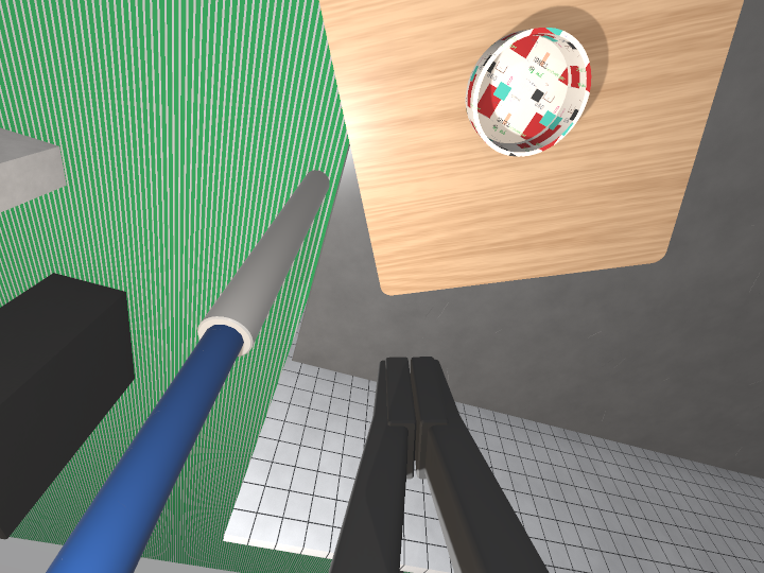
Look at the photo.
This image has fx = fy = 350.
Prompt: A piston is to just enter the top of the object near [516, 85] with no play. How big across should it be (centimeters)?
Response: Roughly 10.3 cm

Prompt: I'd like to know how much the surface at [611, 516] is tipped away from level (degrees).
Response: Roughly 90°

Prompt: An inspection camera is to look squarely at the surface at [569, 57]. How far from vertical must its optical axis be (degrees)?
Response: Roughly 88°

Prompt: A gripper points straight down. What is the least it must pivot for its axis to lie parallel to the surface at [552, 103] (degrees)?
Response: Roughly 90°

